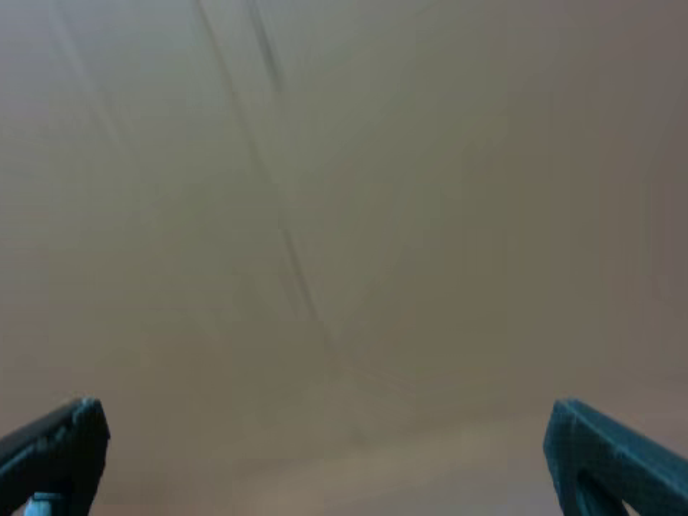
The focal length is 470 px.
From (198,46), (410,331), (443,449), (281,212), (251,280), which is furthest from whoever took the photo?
(443,449)

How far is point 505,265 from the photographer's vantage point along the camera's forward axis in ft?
1.904

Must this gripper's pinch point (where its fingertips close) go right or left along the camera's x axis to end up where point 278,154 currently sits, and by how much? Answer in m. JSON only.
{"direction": "left", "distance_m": 0.067}

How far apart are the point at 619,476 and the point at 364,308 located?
0.525 meters

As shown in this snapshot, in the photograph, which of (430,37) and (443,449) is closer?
(430,37)

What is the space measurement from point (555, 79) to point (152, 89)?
0.419 m

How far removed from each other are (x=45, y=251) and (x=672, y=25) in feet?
2.387

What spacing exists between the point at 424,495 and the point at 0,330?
1.966 ft

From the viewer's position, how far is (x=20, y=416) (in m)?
0.651

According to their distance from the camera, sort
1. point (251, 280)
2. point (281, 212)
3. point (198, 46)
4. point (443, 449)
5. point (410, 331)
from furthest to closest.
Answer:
point (443, 449), point (410, 331), point (251, 280), point (281, 212), point (198, 46)

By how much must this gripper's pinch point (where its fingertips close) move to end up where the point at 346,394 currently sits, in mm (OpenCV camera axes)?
(7, 158, 561)

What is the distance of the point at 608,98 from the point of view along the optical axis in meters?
0.500

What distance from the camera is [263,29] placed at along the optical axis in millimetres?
457

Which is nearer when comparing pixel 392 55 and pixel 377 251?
pixel 392 55

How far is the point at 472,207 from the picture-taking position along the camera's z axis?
546mm

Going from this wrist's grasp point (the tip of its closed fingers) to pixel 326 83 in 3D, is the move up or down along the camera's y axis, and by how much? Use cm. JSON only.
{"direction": "up", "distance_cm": 21.5}

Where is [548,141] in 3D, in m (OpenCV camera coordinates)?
(0.222, -0.128, 0.517)

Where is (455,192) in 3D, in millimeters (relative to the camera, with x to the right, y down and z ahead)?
(126, -74, 538)

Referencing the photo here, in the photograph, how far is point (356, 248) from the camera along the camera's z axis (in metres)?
0.562

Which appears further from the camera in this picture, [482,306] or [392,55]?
[482,306]

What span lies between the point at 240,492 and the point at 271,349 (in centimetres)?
25.4

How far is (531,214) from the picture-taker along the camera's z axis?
1.815ft

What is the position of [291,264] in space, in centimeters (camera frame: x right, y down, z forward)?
(-6.5, 0.8, 56.7)

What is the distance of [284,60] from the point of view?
1.541ft

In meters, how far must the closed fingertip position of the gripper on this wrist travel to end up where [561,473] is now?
0.048

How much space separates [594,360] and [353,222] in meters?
0.387

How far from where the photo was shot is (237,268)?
0.567m
